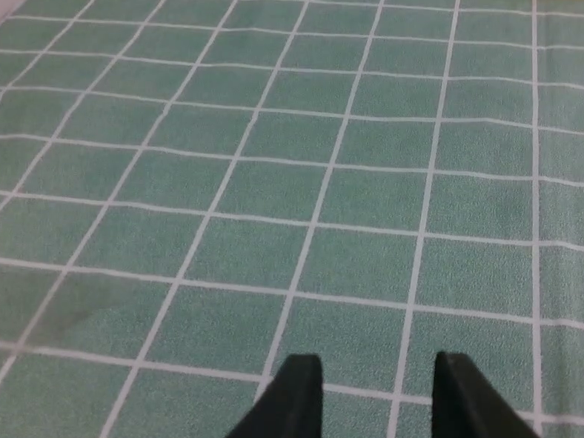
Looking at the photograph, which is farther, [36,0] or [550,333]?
[36,0]

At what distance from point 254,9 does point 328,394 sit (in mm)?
296

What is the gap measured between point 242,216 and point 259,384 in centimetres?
9.0

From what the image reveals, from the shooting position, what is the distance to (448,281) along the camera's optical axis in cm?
27.4

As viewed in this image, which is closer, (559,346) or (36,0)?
(559,346)

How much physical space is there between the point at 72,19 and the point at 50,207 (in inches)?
7.28

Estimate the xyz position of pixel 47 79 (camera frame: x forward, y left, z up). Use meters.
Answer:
(0.408, 0.141, 0.081)

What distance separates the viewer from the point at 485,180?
0.316 m

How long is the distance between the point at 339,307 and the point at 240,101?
0.512 ft

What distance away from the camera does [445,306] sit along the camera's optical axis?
265 millimetres

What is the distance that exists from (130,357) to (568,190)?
208 millimetres

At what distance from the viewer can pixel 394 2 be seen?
0.448 meters

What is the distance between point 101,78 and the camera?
0.405 metres

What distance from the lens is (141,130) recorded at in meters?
0.366

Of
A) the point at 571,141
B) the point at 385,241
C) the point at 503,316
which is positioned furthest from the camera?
the point at 571,141

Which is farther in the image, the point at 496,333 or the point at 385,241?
the point at 385,241

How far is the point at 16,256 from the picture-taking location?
0.307 m

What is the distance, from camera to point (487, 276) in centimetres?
27.5

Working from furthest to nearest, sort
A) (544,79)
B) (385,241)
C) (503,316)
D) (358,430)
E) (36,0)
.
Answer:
1. (36,0)
2. (544,79)
3. (385,241)
4. (503,316)
5. (358,430)

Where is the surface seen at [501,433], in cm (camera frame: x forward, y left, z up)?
(8.5, -2.7, -2.8)

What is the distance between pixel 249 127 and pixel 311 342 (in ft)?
0.471

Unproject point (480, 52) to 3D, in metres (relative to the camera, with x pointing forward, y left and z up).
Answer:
(0.398, -0.114, 0.101)

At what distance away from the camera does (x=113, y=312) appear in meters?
0.279
